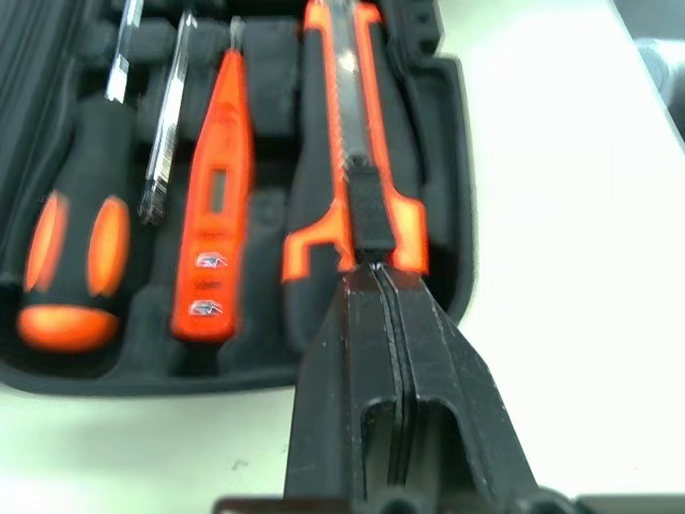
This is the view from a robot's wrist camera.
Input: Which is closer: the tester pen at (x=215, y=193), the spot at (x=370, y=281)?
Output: the spot at (x=370, y=281)
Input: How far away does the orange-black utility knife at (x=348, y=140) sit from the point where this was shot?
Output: about 12.7 centimetres
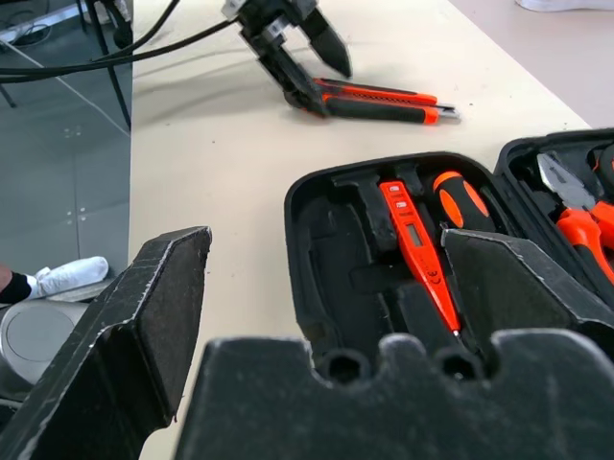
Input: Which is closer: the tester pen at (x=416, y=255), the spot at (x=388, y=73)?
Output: the tester pen at (x=416, y=255)
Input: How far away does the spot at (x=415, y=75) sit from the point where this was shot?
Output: about 36.6 centimetres
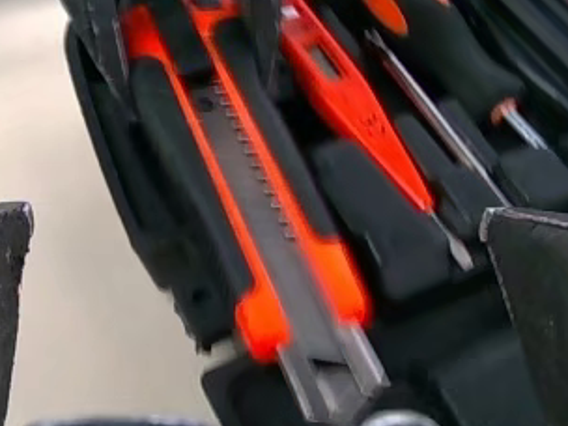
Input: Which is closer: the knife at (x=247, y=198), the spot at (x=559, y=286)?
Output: the spot at (x=559, y=286)
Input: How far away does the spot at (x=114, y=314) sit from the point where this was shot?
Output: about 20.1 centimetres
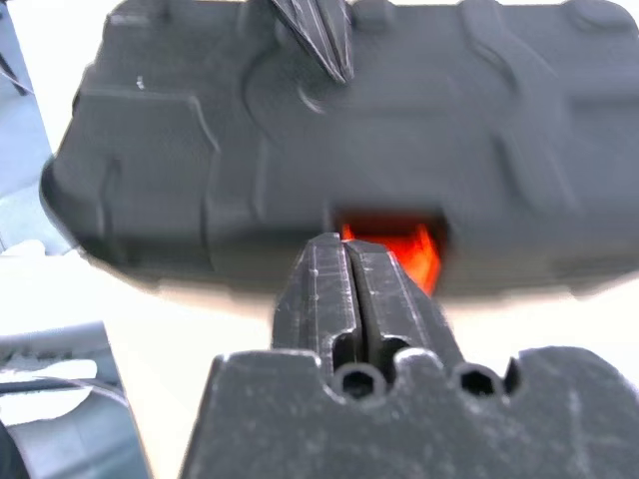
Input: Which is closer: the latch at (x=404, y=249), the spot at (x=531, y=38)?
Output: the latch at (x=404, y=249)
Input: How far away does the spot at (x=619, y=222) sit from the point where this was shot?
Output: about 12.3 centimetres
